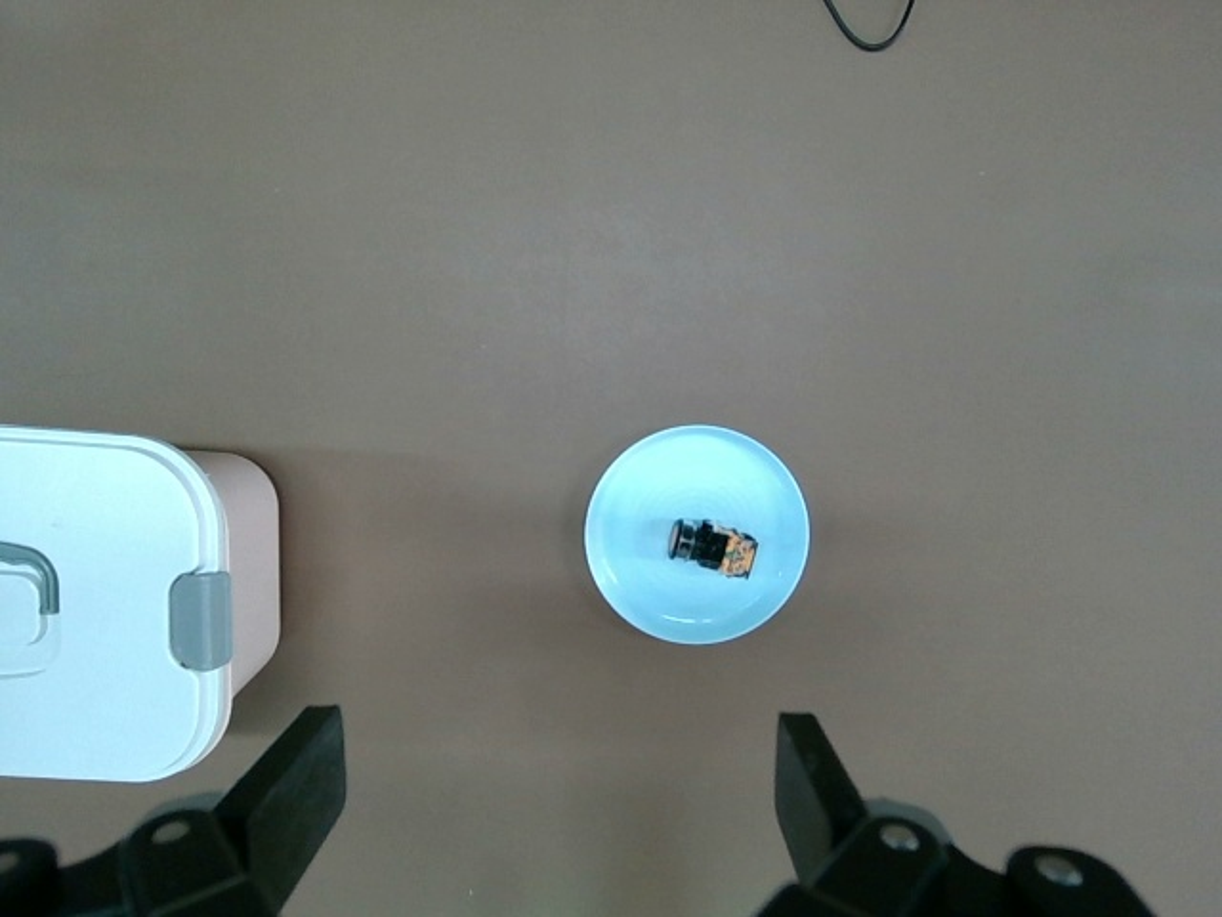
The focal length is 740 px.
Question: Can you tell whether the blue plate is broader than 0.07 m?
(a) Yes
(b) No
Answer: a

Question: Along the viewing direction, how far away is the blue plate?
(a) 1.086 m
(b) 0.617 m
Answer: b

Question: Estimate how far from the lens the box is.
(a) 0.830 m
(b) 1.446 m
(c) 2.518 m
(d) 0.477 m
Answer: d

